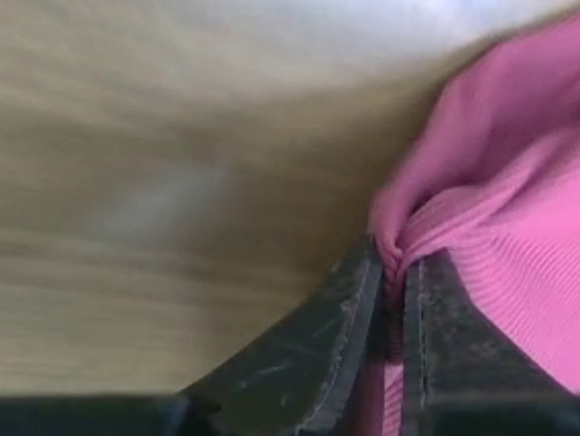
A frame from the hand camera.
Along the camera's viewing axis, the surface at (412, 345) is 3.7 in out.
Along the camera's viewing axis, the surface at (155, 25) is 6.3 in out.
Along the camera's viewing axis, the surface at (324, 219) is 7.6 in out.
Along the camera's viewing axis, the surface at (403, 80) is 7.3 in out.
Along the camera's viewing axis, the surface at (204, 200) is 7.1 in out.
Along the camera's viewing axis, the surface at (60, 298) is 6.9 in out.
